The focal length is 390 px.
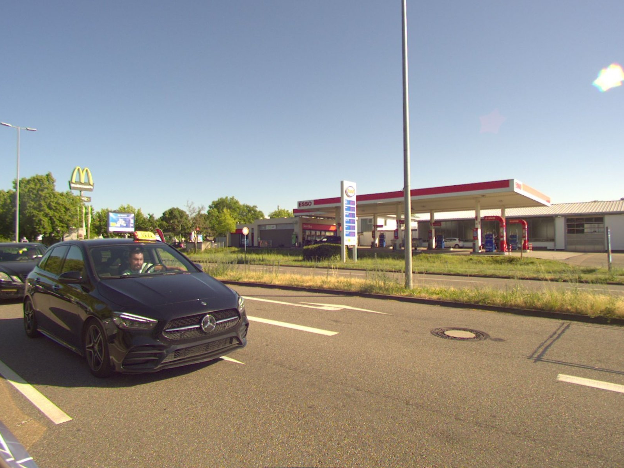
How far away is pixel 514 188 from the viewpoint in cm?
3116

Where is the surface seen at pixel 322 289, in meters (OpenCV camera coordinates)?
(0.28, 1.48, 10.69)

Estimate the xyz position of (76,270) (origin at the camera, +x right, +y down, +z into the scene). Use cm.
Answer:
(-337, 51, 548)

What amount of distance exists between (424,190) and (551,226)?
24.3 meters

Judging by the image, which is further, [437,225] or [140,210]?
[140,210]

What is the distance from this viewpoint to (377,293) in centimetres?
983

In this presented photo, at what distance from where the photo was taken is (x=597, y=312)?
278 inches

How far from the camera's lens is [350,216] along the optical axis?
3196 centimetres

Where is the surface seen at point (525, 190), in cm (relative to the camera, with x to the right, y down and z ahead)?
(1840, -369, 3404)

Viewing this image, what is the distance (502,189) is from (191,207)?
108 feet

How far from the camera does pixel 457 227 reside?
2253 inches

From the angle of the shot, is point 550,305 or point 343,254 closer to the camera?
point 550,305

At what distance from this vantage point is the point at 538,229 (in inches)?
1989

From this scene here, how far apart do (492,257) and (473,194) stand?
233 inches

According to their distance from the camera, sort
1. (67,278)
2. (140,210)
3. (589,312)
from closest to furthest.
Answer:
(67,278) → (589,312) → (140,210)

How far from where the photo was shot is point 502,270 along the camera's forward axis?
76.3 ft

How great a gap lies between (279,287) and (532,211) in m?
52.4

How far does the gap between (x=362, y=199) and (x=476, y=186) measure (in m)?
11.2

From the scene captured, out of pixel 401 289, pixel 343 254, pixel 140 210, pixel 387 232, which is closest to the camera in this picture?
pixel 401 289

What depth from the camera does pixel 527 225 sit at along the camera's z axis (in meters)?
41.5

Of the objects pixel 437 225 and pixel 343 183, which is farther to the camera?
pixel 437 225

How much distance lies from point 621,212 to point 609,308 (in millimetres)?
48489

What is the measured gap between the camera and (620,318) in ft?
22.0
